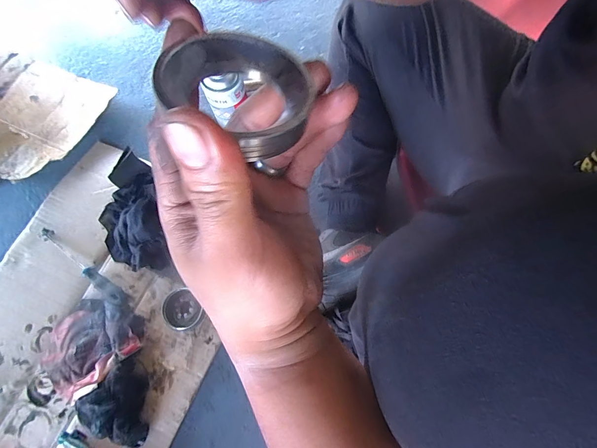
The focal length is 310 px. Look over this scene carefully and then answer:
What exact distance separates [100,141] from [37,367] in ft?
1.44

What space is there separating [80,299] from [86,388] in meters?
0.15

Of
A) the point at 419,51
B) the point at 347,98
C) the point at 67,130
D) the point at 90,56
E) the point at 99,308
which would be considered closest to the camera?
the point at 347,98

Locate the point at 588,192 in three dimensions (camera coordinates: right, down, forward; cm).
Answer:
(14.4, -1.6, 15.6)

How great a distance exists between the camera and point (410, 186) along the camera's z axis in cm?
54.9

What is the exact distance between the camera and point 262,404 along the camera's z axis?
153 millimetres

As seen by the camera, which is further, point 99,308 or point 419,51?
point 99,308

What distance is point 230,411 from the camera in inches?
20.49

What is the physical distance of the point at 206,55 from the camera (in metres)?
0.13

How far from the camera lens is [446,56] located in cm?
40.6

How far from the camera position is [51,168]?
2.044ft

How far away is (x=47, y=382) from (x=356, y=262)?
55.7 centimetres

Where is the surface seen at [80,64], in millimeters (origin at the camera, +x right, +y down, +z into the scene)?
(-512, -374, 739)

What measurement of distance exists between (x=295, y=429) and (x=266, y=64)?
0.17 m

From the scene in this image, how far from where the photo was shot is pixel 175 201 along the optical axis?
145mm

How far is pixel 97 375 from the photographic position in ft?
1.66

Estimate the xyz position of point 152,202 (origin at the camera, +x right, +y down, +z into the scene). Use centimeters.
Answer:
(-28.1, -4.1, 60.7)

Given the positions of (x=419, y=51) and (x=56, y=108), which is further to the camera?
(x=56, y=108)

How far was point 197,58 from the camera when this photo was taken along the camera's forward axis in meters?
0.13

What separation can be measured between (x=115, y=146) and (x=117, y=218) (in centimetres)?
17.2

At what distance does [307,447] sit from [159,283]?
50.0 cm

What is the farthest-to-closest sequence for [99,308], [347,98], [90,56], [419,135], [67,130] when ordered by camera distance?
1. [90,56]
2. [67,130]
3. [99,308]
4. [419,135]
5. [347,98]

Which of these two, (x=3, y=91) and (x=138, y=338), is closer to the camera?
(x=138, y=338)
